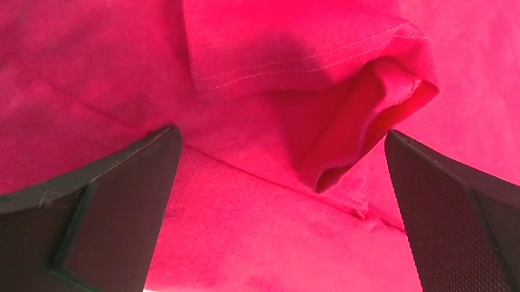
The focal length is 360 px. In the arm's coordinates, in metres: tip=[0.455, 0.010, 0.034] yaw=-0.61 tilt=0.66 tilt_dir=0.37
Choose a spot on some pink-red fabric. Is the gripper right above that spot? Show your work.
Pink-red fabric: pixel (264, 14)
Going straight down, the gripper lands at: (264, 122)
Offset right in the image ≈ -0.001 m
Offset up in the image ≈ 0.050 m
Image right, in the arm's axes = (cos(yaw), sin(yaw)) = (cos(-0.61), sin(-0.61)) = (0.820, -0.573)
Image up, in the arm's axes = (-sin(yaw), cos(yaw)) = (0.573, 0.820)
Move = offset right × image right + offset up × image up = -0.001 × (0.820, -0.573) + 0.050 × (0.573, 0.820) = (0.028, 0.042) m
Target = tip + move = (0.455, 0.010) + (0.028, 0.042) = (0.483, 0.052) m
Distance to move = √(0.028² + 0.042²) = 0.050 m
Lined up (within 0.02 m)? 0.050 ≥ 0.02, so no
